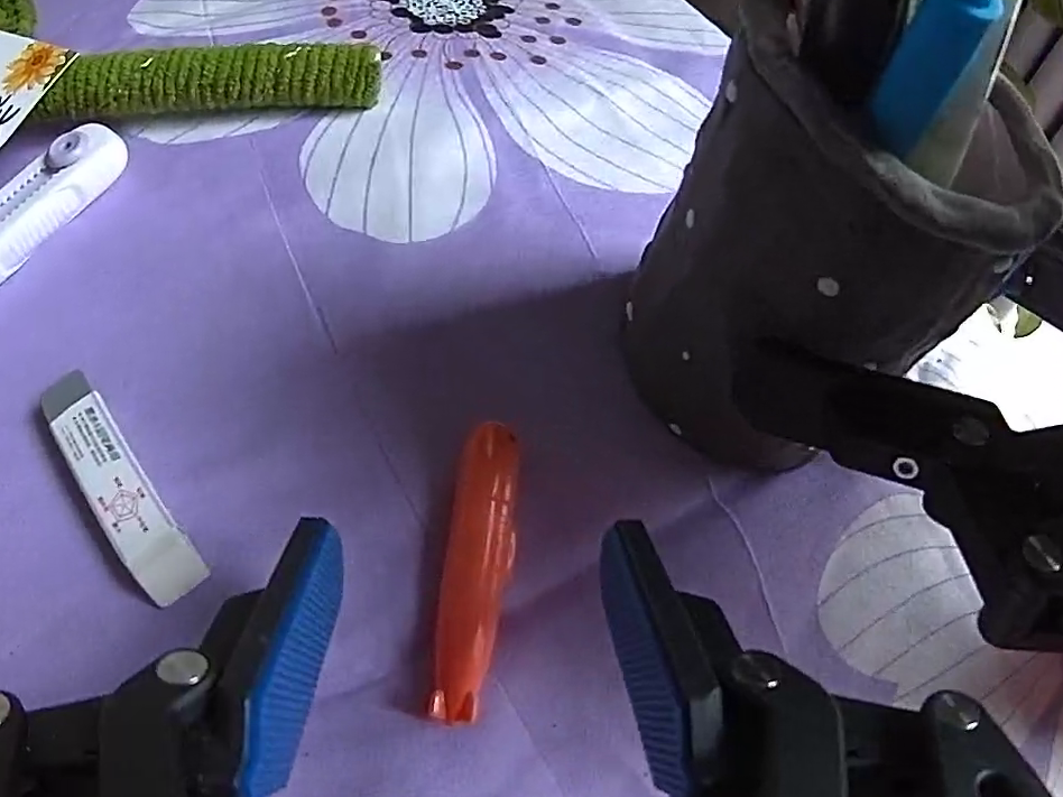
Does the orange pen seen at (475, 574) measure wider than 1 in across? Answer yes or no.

No

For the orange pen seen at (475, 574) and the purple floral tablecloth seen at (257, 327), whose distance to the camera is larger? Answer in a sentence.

Of the orange pen seen at (475, 574) and the purple floral tablecloth seen at (257, 327), the one farther from the camera is the purple floral tablecloth.

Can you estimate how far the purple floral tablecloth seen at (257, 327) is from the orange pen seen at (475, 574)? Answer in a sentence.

The distance of the orange pen seen at (475, 574) from the purple floral tablecloth seen at (257, 327) is about 8.8 cm.

